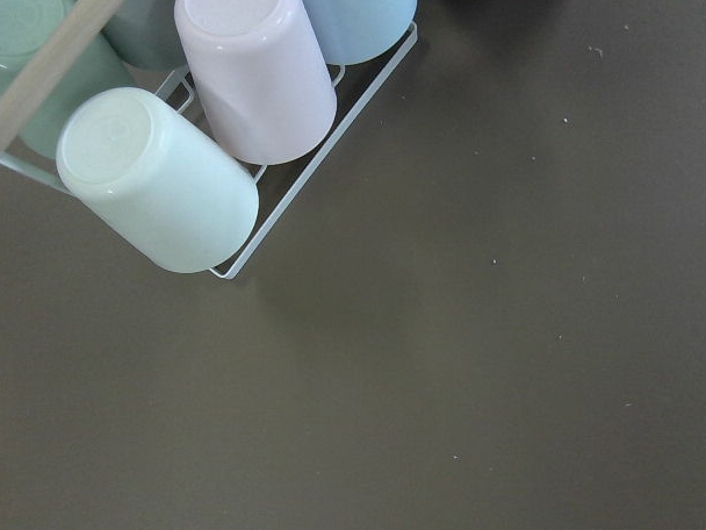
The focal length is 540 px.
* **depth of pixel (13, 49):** 25.6 centimeters
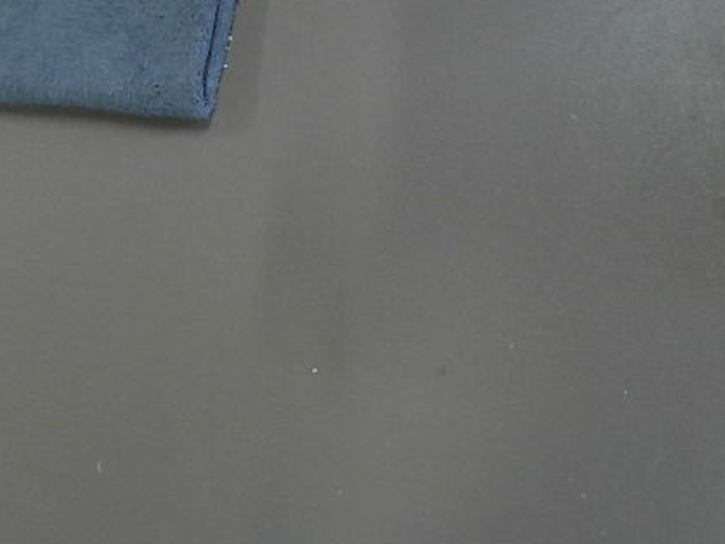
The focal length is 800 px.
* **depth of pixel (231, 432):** 30.0 centimeters
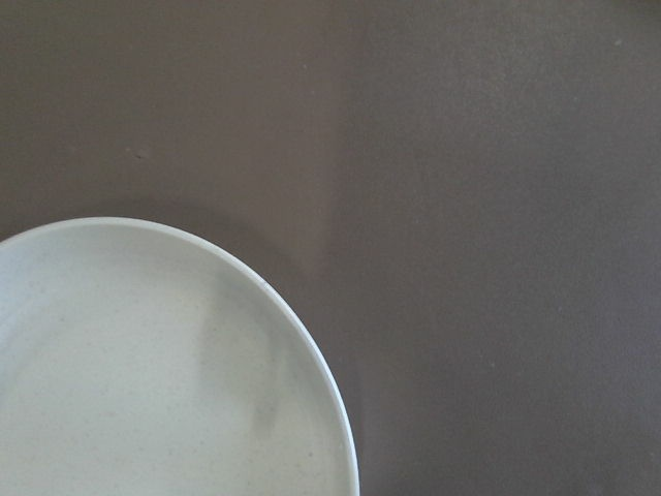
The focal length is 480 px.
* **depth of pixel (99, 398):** 18.8 centimeters
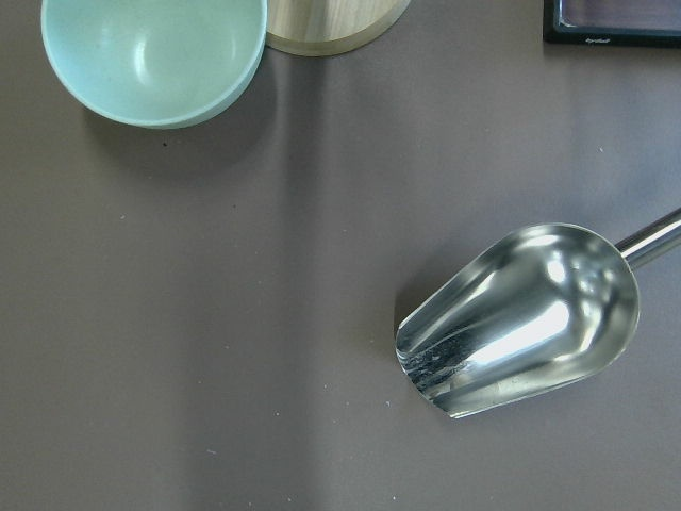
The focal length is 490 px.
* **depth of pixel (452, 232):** 33.5 centimeters
